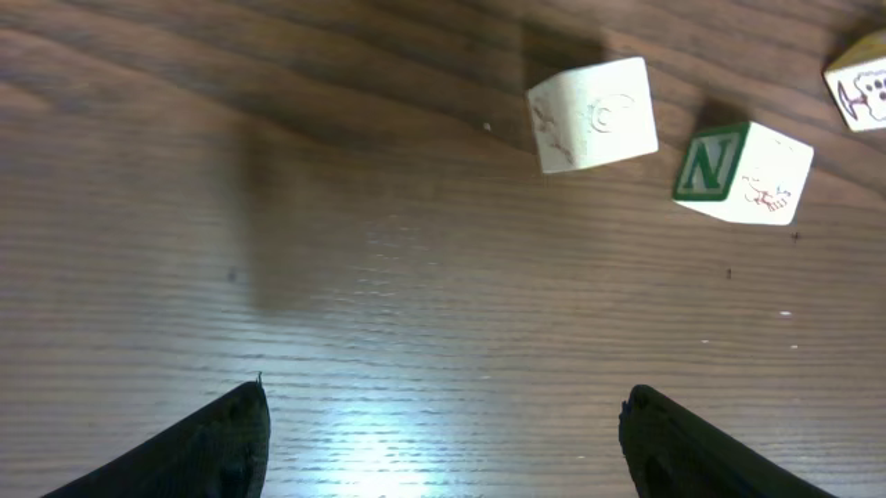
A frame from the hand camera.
To list the red line drawing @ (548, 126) ahead of the inked block @ (856, 74) when naming things across the image from one edge to the other, which edge, left or right, do you begin at? left
Which way, left or right, should a helper shove the inked block @ (856, 74), as seen by the camera, so the gap between it and the gripper grows? right
